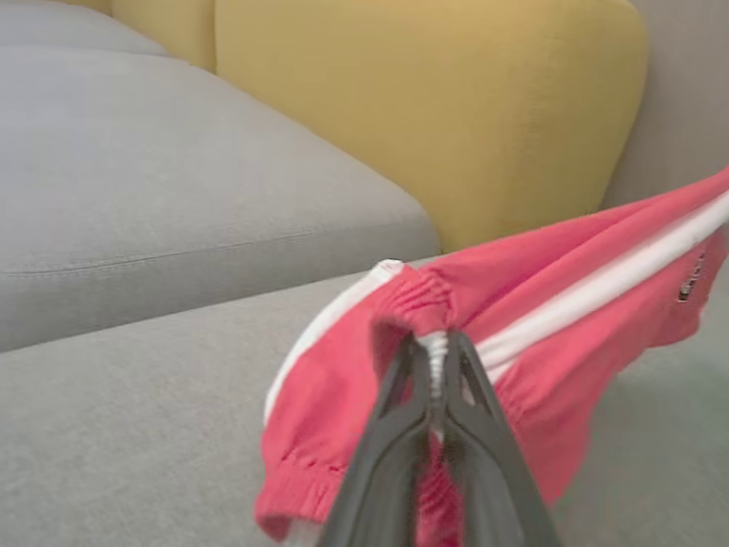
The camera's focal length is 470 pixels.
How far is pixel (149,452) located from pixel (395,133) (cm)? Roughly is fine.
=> It comes to 70 cm.
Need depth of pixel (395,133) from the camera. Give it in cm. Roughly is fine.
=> It's roughly 83 cm from the lens.
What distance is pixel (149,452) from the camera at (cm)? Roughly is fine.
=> Depth: 23 cm.
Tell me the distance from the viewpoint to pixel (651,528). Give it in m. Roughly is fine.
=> 0.21 m.
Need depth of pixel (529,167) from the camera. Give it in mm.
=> Roughly 661 mm.
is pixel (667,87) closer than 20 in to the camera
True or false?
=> false
